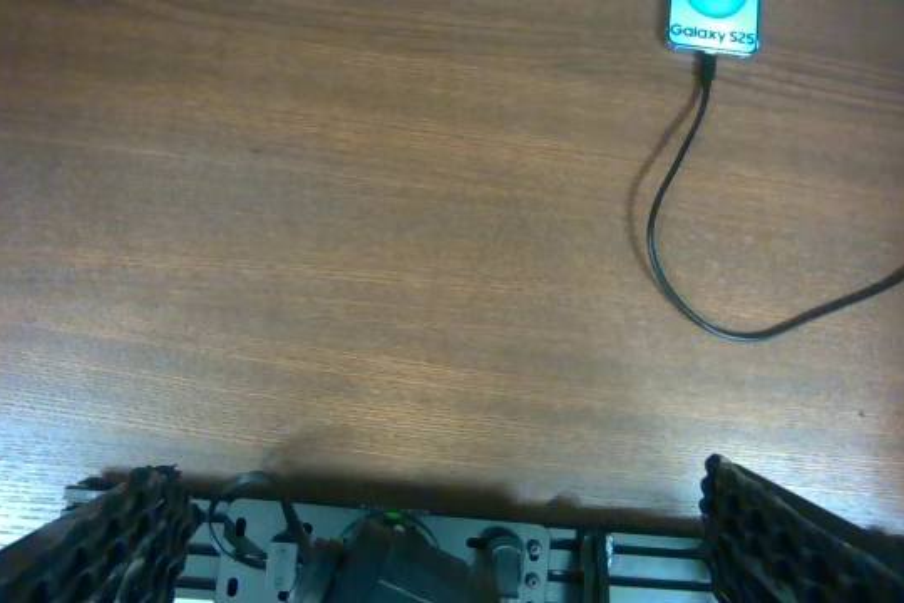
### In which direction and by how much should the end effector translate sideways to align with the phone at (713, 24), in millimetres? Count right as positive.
195

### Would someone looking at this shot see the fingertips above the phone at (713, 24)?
no

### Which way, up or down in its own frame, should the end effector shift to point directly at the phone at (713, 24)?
up

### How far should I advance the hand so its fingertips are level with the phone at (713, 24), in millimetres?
382

